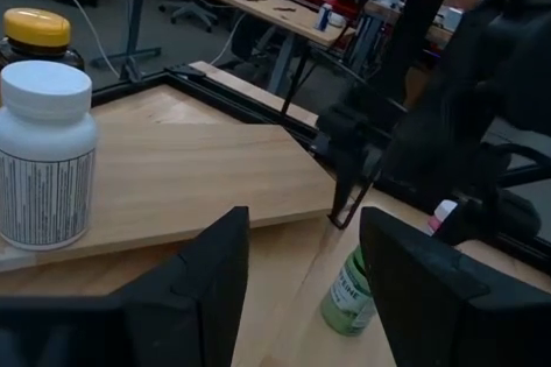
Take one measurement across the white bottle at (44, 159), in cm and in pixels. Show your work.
Actual size ≈ 13.7 cm
Endpoints: (44, 61), (44, 249)
Apparent size = 249 − 61 = 188 px
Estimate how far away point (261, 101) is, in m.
0.754
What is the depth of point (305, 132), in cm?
69.2
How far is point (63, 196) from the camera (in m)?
0.262
